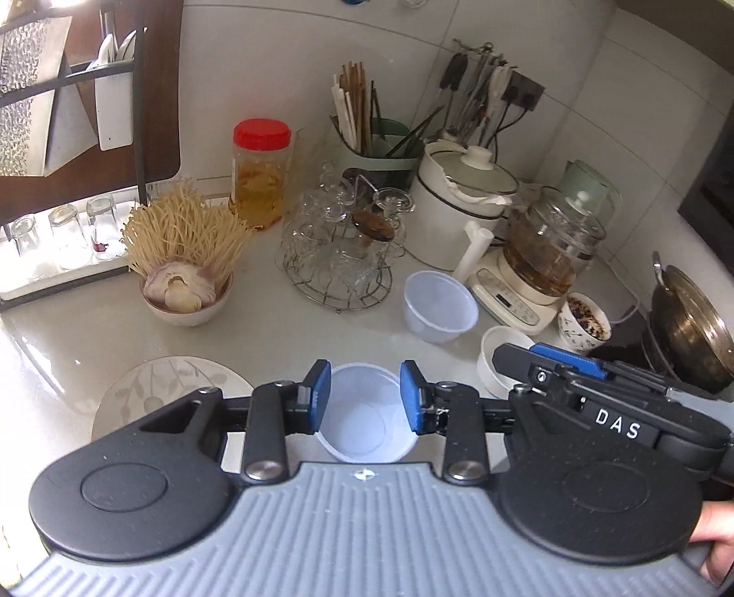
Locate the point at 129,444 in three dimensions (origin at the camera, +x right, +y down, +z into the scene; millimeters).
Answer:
(-53, 35, 58)

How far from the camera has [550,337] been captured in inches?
22.59

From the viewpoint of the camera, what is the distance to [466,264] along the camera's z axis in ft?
1.746

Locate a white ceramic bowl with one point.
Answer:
(487, 367)

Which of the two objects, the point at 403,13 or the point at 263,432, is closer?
the point at 263,432

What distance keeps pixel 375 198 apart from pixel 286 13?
32.6 centimetres

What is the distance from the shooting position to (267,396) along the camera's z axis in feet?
0.308

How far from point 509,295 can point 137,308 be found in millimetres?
575

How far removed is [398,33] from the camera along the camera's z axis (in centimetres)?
48.8

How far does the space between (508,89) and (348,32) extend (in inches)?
18.01

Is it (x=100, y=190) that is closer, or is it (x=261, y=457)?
(x=261, y=457)

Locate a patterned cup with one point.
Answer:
(585, 322)

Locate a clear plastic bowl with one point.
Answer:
[367, 418]

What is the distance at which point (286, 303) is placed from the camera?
18.12 inches

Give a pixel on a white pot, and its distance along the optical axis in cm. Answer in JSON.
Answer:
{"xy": [464, 216], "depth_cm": 52.2}

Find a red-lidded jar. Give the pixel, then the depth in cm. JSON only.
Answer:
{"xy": [259, 175], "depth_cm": 49.4}

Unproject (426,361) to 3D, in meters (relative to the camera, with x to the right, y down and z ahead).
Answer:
(0.081, 0.098, 0.460)

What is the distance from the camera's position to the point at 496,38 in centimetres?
57.5

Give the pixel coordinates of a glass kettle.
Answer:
[551, 257]

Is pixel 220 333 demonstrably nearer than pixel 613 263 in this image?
Yes

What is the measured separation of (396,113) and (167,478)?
69.7 centimetres

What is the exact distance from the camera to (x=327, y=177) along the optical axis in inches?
19.14

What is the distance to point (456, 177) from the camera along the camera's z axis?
501 millimetres
